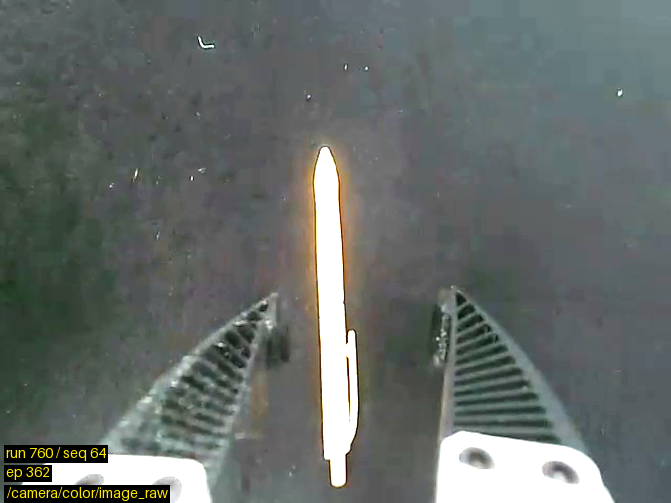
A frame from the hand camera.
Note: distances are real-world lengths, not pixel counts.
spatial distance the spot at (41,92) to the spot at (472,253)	20.7 cm
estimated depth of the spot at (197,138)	21.6 cm
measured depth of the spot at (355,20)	25.4 cm
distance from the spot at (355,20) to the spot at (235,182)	11.5 cm
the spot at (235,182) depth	21.4 cm
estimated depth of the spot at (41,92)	20.4 cm
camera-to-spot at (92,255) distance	19.2 cm
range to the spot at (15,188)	19.2 cm
